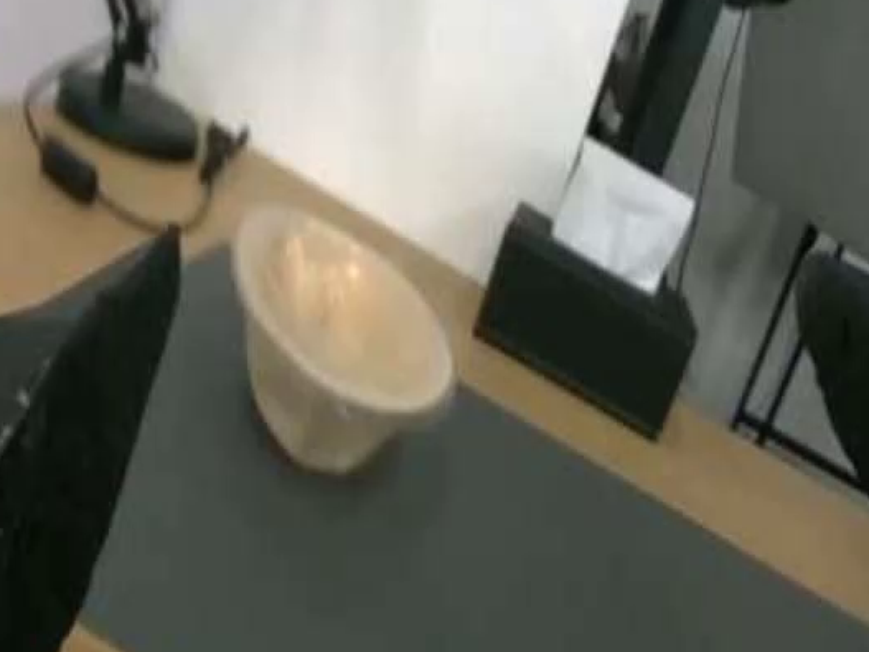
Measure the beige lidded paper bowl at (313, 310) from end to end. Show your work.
Real size ≈ 17.3 cm
Opposite edges: (250, 210), (395, 439)
Size in pixels = √((395 - 250)² + (439 - 210)²) = 271 px
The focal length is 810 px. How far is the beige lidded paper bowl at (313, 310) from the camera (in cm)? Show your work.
Distance = focal length · real size / size in pixels = 810 · 17.3 / 271 = 51.7 cm
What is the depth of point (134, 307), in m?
0.11
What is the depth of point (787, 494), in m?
0.80
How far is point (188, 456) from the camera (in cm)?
45.4
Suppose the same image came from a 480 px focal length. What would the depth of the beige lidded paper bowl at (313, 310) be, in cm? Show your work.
Distance = focal length · real size / size in pixels = 480 · 17.3 / 271 = 30.6 cm
